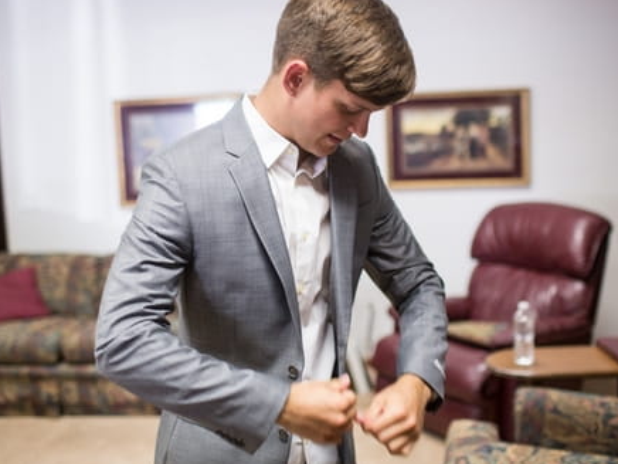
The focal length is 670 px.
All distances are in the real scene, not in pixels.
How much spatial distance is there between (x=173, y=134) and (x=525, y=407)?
293 cm

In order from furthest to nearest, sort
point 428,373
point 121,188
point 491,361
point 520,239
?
point 121,188
point 520,239
point 491,361
point 428,373

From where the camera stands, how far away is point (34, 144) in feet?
14.9

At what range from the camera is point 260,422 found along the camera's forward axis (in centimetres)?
80

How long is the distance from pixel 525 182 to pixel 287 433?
3.45 meters

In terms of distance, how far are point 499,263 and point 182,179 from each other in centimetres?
314

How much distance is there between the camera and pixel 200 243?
93 cm

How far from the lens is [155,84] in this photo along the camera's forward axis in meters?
4.40

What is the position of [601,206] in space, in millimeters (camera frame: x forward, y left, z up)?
(4110, -1780, 155)

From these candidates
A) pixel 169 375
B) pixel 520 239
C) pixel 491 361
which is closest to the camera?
pixel 169 375

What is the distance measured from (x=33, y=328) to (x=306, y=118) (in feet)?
11.0

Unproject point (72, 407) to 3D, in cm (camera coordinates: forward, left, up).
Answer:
(376, 132, -98)

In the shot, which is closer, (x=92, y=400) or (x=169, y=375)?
(x=169, y=375)

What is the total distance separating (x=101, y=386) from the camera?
3.71 metres

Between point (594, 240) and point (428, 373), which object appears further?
point (594, 240)

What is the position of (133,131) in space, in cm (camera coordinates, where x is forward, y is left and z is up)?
(444, 115, 66)

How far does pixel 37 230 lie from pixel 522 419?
3568 millimetres

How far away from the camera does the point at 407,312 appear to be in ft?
3.68

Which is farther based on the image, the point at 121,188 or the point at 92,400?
the point at 121,188

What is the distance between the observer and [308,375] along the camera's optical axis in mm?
1061

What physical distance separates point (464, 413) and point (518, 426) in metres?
0.83

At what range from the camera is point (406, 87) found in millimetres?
953

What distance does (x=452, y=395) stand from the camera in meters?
3.13
